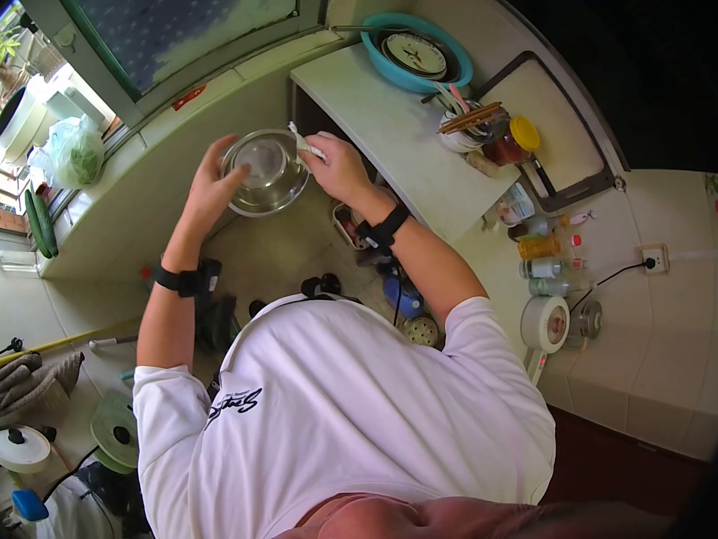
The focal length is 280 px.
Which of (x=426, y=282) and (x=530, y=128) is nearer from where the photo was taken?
(x=426, y=282)

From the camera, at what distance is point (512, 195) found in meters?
0.724

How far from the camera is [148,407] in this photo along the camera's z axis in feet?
0.712

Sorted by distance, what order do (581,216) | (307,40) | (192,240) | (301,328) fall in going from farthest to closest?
(581,216)
(307,40)
(301,328)
(192,240)

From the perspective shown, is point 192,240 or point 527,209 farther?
point 527,209

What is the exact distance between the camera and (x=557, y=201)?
2.202ft

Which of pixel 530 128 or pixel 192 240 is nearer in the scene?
pixel 192 240

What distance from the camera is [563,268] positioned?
716 mm

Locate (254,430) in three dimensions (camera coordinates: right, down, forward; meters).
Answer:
(-0.095, 0.153, 0.214)

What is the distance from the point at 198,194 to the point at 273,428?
0.296 meters

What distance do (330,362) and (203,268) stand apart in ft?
0.736

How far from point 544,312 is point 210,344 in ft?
4.618

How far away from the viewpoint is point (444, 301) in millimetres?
391

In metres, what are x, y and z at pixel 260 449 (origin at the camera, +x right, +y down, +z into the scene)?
(-0.084, 0.162, 0.197)

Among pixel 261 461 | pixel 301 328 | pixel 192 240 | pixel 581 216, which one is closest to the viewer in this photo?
pixel 261 461

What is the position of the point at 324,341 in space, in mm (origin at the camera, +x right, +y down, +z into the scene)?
(-44, 92, 343)

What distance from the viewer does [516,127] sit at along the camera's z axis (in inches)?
20.99

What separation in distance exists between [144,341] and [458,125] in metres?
0.712

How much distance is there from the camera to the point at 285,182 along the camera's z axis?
1.413 feet

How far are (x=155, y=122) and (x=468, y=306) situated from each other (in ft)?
2.567

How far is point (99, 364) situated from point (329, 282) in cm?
107.2

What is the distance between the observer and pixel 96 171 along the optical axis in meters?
0.382

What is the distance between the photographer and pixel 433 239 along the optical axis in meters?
0.385
